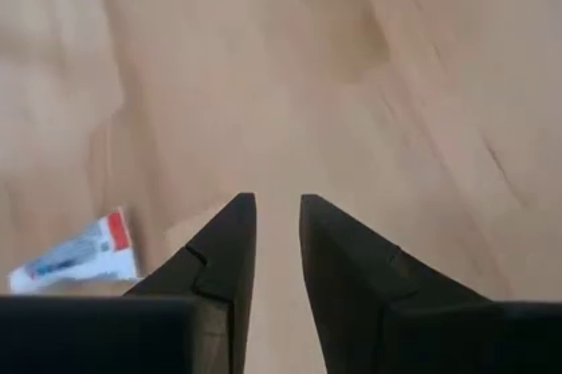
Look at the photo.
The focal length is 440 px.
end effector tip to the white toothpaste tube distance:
154 mm
